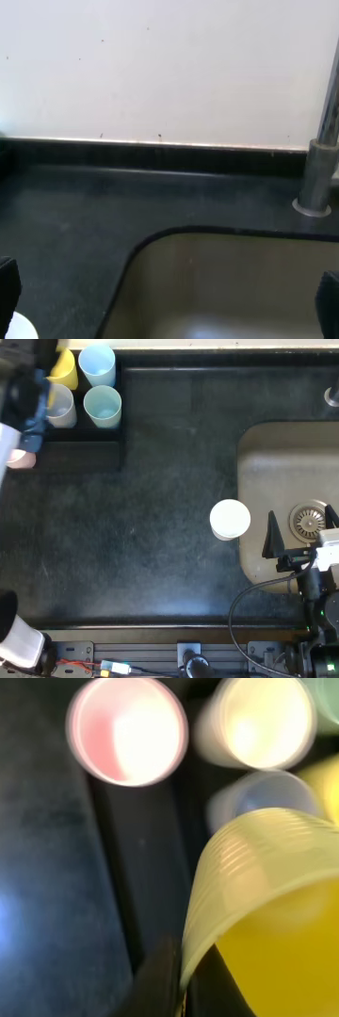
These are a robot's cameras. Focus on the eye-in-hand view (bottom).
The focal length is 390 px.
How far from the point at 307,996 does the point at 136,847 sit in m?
0.24

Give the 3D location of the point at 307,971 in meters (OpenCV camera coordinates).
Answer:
(0.047, 0.042, 0.132)

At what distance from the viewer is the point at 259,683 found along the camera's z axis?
28.1 cm

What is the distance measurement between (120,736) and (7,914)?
0.18m

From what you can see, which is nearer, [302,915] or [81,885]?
[302,915]

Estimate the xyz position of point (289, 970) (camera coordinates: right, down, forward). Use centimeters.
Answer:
(4.1, 4.2, 13.3)

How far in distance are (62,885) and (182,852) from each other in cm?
11.2

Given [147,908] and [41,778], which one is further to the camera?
[147,908]

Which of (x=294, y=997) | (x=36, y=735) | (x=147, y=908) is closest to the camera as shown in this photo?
(x=294, y=997)

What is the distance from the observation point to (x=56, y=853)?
0.33m

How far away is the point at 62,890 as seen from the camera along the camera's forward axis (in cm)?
33.5

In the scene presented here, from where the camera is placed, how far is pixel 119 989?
7.8cm

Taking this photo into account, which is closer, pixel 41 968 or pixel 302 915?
pixel 302 915

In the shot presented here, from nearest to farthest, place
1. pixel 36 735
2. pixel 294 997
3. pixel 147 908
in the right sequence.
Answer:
pixel 294 997
pixel 36 735
pixel 147 908

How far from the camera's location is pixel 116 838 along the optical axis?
34.5 centimetres

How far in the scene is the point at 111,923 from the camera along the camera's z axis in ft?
1.15

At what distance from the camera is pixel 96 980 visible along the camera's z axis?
349 mm

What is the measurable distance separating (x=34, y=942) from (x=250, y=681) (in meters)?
0.27

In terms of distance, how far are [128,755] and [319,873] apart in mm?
215

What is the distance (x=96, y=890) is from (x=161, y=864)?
63 millimetres

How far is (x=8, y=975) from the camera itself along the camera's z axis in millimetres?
327

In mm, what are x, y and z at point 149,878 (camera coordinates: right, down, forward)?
(-19, 28, 355)

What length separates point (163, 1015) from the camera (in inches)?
2.48
